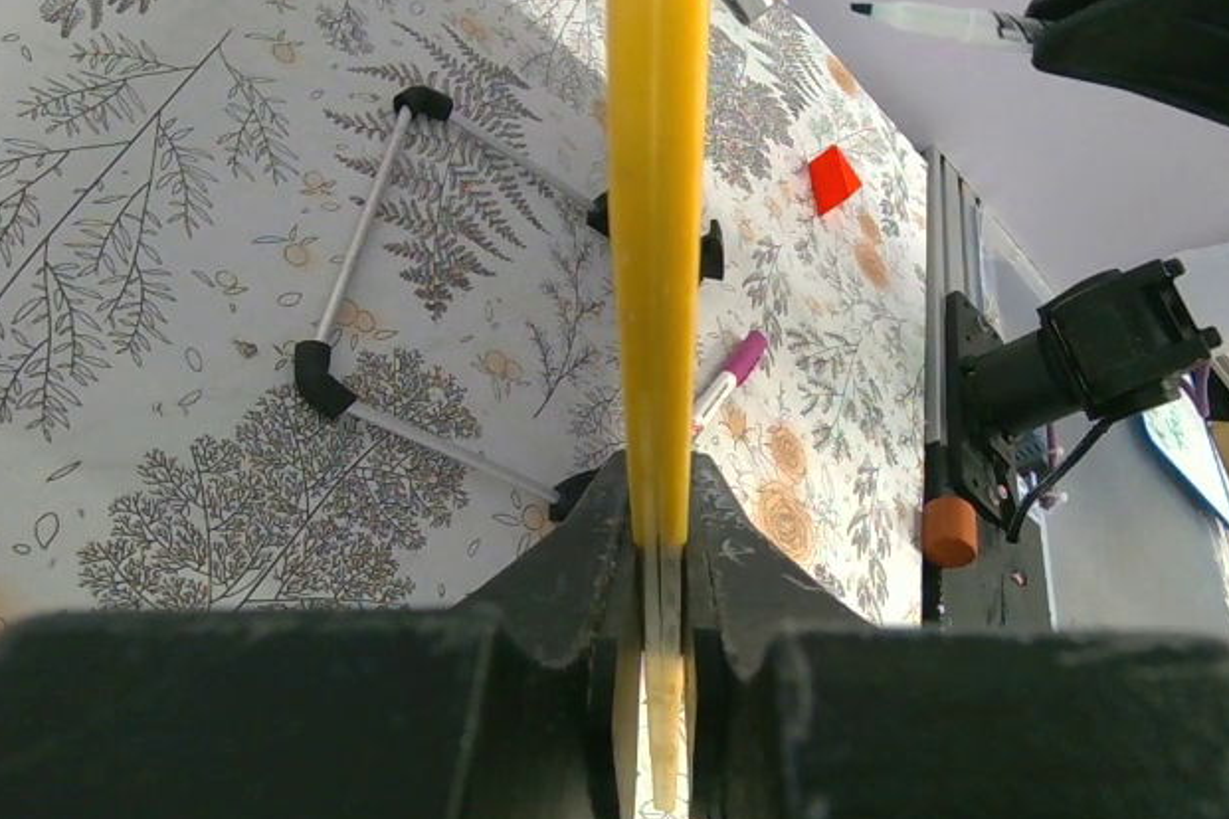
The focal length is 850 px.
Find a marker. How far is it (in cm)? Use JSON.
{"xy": [980, 28], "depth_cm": 25.2}
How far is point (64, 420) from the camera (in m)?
0.213
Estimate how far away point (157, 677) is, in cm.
3.2
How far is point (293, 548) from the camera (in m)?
0.240
